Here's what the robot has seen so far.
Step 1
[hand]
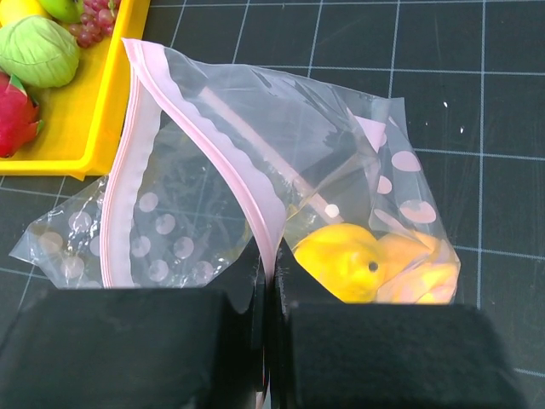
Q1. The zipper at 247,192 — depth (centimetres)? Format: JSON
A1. {"value_cm": 10.5}

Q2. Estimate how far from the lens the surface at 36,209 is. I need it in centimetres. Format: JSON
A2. {"value_cm": 45.3}

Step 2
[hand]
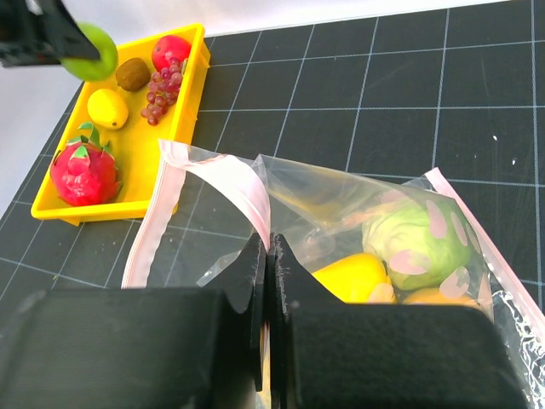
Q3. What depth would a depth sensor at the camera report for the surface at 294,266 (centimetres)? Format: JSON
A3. {"value_cm": 10.7}

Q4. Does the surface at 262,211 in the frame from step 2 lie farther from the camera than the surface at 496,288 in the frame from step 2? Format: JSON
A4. {"value": false}

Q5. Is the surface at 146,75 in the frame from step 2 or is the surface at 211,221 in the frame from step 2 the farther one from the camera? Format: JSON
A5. {"value": "surface at 146,75 in the frame from step 2"}

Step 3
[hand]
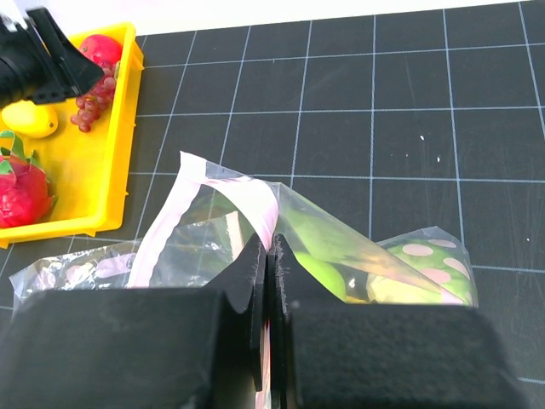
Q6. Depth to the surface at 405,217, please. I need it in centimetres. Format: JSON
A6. {"value_cm": 40.5}

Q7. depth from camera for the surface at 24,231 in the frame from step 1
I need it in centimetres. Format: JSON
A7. {"value_cm": 44.6}

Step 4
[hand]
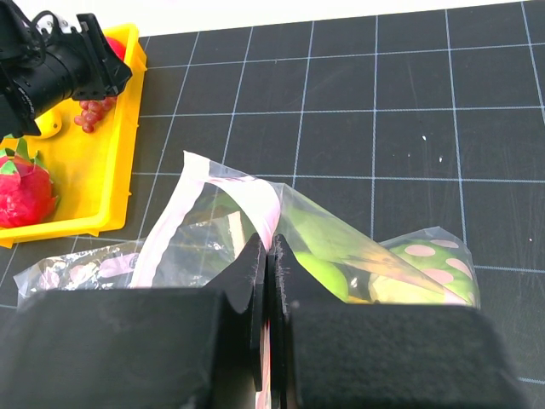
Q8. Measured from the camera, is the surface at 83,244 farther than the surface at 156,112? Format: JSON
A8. {"value": false}

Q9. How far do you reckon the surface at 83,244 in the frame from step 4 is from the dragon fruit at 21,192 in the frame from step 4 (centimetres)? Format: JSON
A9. {"value_cm": 10.7}

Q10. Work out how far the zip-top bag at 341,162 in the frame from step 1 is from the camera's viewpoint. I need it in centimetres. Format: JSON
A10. {"value_cm": 35.7}

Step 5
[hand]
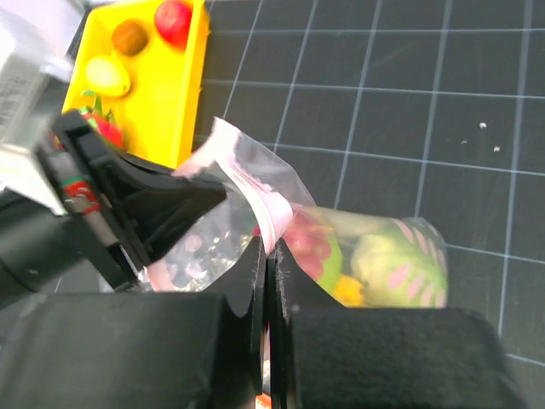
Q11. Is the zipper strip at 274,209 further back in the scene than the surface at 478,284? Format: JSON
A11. {"value": false}

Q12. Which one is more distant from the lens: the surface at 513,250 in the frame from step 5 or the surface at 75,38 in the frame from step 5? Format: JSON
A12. {"value": "surface at 75,38 in the frame from step 5"}

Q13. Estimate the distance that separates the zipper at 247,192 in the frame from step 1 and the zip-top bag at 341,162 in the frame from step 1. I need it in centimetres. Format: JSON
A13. {"value_cm": 26.8}

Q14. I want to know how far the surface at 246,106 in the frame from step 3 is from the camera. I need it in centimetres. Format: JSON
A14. {"value_cm": 52.1}

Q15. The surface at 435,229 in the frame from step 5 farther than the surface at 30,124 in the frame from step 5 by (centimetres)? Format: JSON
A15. {"value_cm": 29.5}

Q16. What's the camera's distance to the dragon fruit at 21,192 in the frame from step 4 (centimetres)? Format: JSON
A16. {"value_cm": 45.1}

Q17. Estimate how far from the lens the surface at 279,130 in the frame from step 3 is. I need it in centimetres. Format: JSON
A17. {"value_cm": 49.1}

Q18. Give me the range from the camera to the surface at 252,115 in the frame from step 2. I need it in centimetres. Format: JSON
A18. {"value_cm": 54.0}

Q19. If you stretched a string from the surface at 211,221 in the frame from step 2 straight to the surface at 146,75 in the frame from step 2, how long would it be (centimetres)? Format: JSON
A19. {"value_cm": 36.9}

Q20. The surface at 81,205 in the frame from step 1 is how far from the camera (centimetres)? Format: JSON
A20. {"value_cm": 43.0}

